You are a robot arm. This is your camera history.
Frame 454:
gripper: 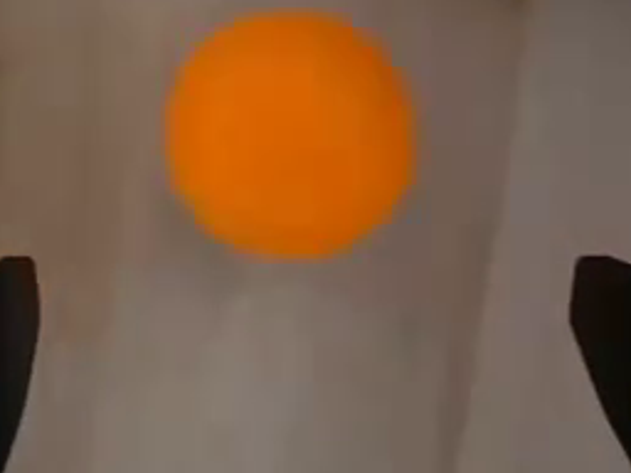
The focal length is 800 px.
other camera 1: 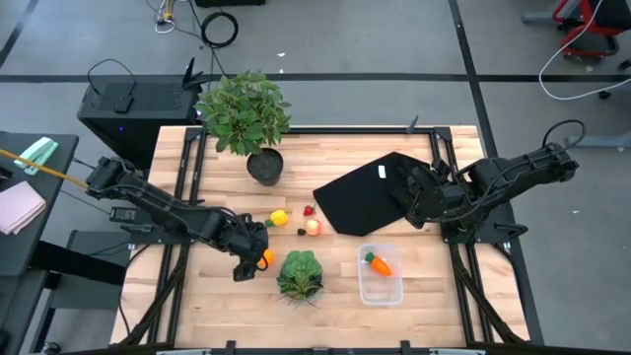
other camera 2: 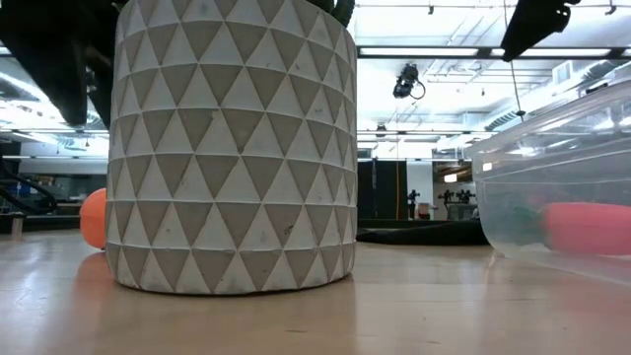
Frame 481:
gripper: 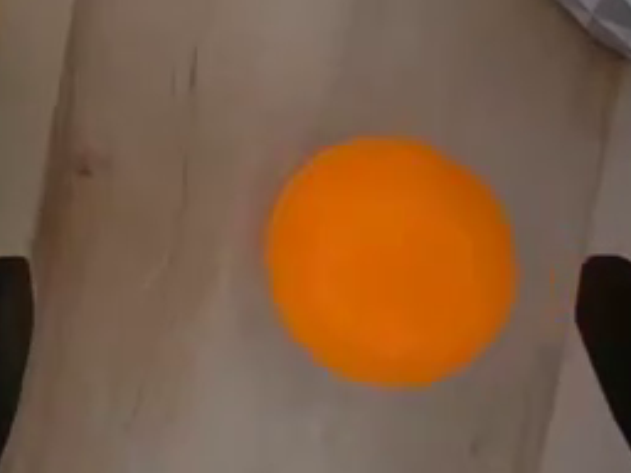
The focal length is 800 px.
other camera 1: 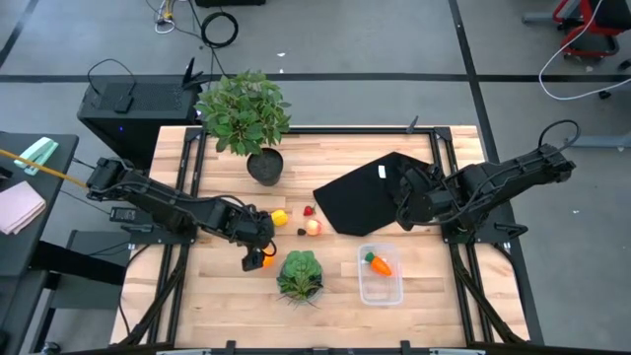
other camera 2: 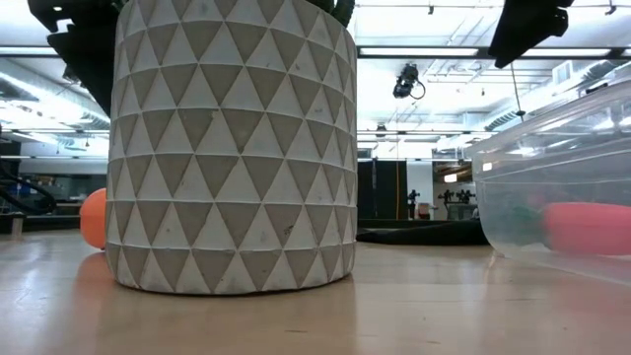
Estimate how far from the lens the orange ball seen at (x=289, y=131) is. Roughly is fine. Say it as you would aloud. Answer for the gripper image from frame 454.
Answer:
Six inches
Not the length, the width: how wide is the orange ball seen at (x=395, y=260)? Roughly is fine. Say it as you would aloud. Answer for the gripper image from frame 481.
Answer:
Two inches
